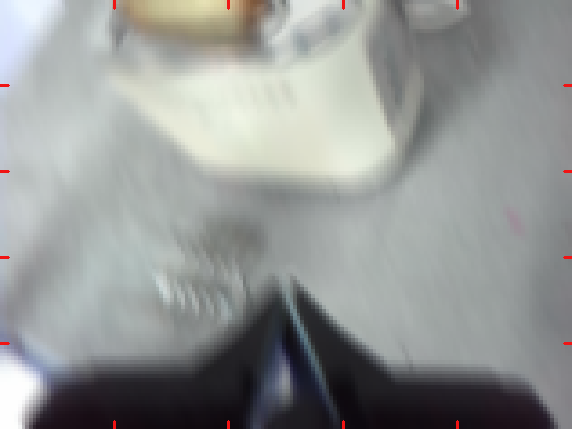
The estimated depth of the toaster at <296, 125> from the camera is 29.9 centimetres.
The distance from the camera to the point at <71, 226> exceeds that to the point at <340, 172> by 18.0 centimetres.
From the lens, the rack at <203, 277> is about 41.3 centimetres away.
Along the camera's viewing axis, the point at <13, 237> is 57.6 centimetres out.
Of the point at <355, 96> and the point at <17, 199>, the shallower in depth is the point at <355, 96>.
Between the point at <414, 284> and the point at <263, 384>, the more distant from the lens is the point at <414, 284>.
